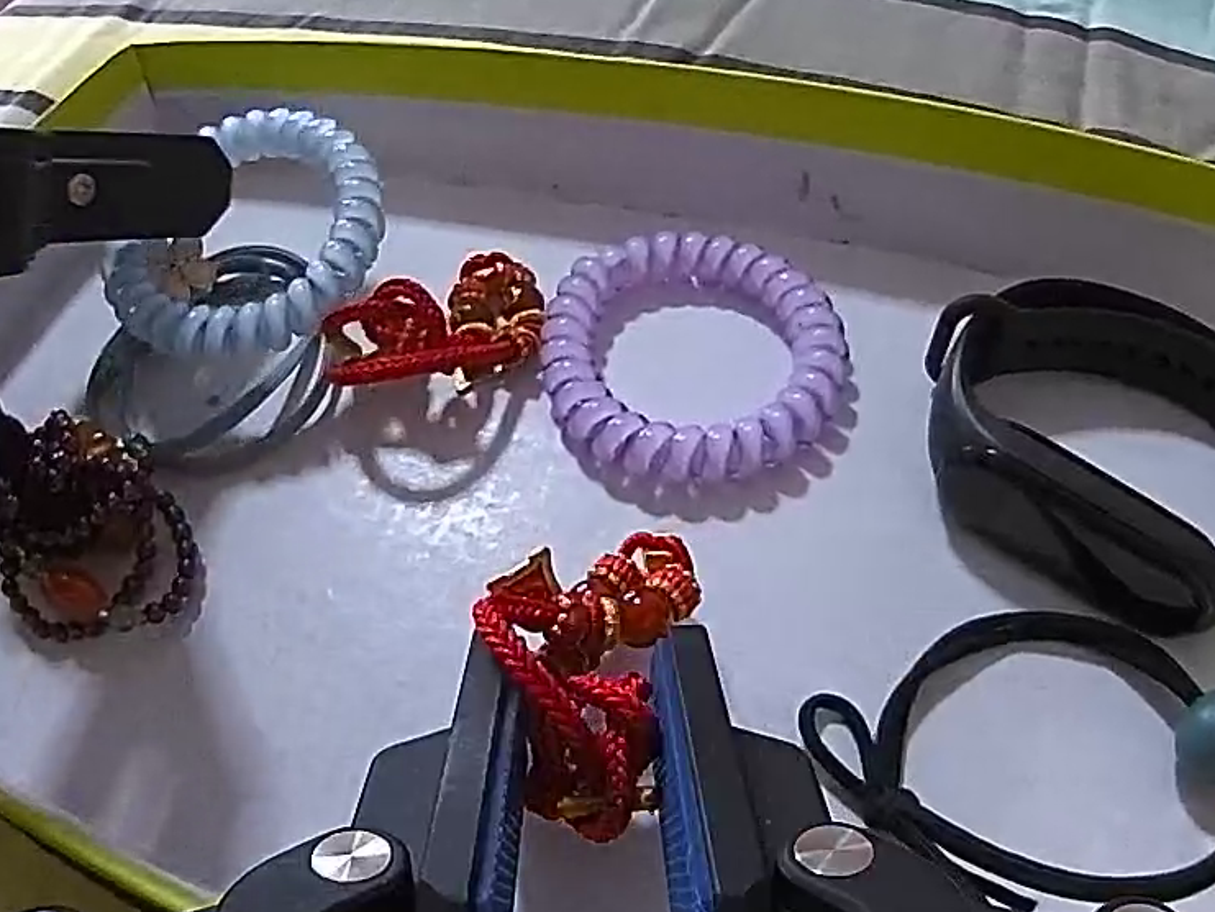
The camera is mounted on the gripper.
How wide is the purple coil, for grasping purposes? 51 millimetres
